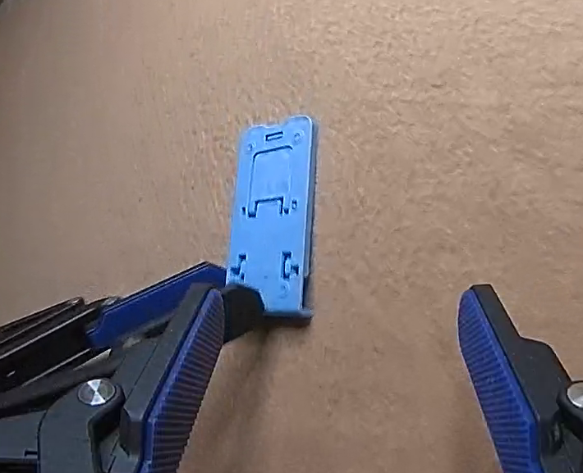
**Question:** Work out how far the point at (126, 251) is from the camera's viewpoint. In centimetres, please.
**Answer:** 26 cm.

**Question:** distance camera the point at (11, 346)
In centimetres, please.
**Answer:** Roughly 18 cm from the viewpoint.

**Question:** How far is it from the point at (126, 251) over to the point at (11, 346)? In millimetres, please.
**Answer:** 92 mm or so.

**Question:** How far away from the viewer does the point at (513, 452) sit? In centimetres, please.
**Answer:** Estimated at 8 cm.

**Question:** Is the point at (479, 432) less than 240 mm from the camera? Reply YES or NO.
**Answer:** YES.

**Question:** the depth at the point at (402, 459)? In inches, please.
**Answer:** Maybe 6 in.

